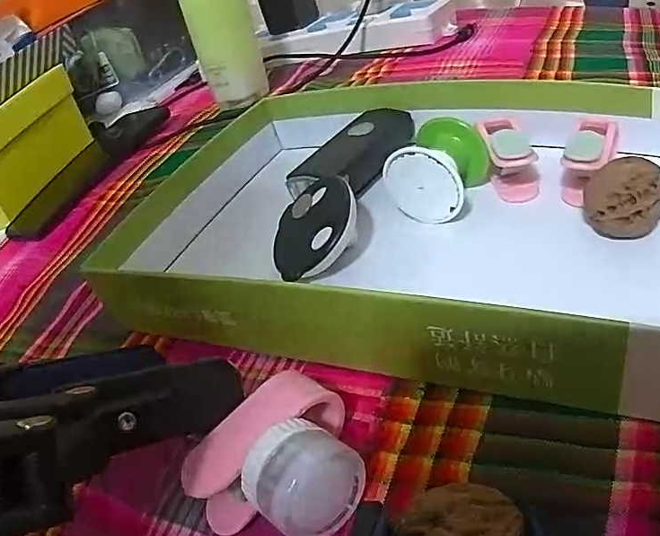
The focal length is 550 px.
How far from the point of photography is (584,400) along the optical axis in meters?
0.13

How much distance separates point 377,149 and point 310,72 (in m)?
0.24

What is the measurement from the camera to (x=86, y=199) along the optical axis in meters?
0.39

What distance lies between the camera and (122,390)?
5.00 inches

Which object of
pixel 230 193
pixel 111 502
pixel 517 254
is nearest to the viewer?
pixel 111 502

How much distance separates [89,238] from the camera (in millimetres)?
337

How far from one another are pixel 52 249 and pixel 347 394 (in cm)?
27.7

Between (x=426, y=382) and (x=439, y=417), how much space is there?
0.01 m

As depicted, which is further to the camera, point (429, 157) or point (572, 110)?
point (572, 110)

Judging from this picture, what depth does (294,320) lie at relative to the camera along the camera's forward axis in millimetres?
164

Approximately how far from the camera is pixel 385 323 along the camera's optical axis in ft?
0.48

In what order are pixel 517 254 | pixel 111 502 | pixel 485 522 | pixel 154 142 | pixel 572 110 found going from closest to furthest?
pixel 485 522 < pixel 111 502 < pixel 517 254 < pixel 572 110 < pixel 154 142

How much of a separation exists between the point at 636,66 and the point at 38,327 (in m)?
0.39

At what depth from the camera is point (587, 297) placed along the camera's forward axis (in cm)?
16.2

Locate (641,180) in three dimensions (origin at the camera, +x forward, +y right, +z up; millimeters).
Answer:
(163, 101, 33)

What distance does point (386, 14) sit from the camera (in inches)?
17.81

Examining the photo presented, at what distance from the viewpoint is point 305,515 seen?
11.5 centimetres

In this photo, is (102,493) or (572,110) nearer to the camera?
(102,493)

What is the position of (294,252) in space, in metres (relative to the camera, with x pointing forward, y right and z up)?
(0.208, -0.014, 0.006)

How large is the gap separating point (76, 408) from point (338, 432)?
6.9cm

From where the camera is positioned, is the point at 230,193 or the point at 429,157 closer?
the point at 429,157

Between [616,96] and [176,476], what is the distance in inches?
8.75

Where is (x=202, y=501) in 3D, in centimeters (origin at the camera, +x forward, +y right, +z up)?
(15.1, -4.0, -6.6)
